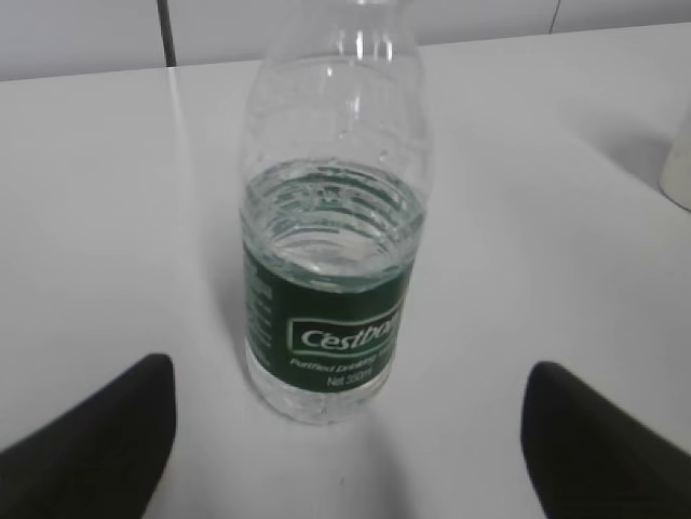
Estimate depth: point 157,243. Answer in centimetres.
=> 28.0 cm
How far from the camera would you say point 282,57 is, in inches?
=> 18.7 in
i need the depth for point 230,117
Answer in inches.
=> 15.2 in
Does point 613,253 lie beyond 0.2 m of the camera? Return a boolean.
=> True
